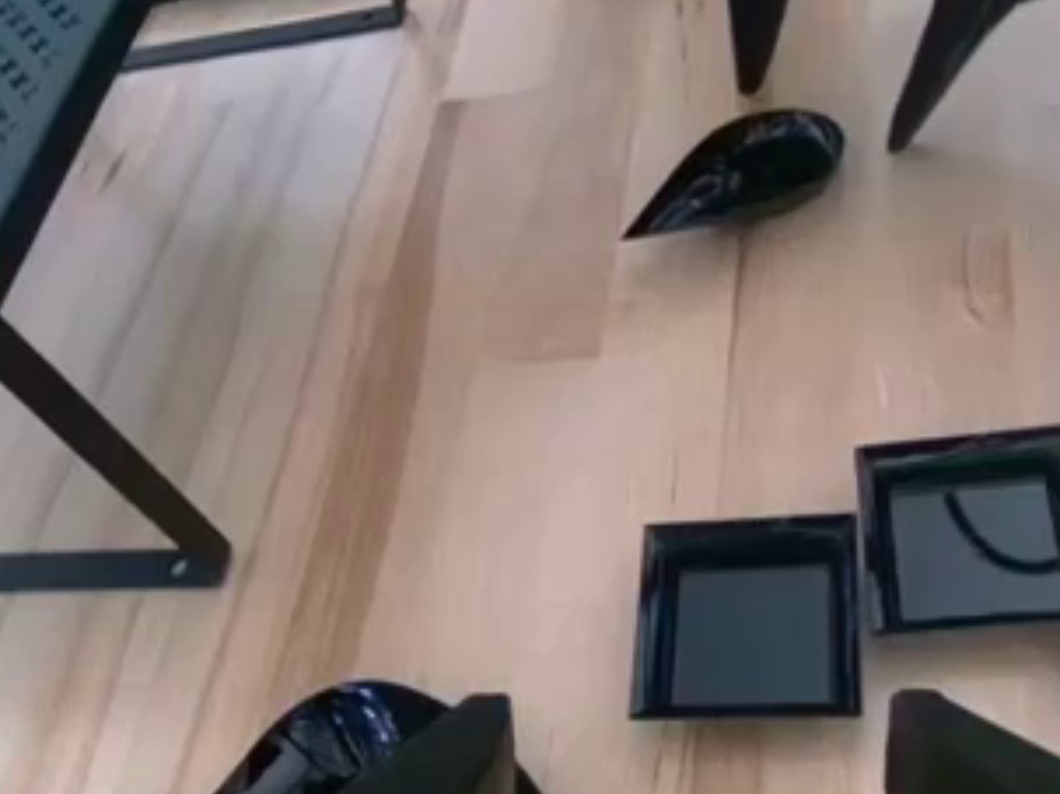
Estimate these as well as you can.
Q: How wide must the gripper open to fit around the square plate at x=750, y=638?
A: I'd put it at 61 millimeters.
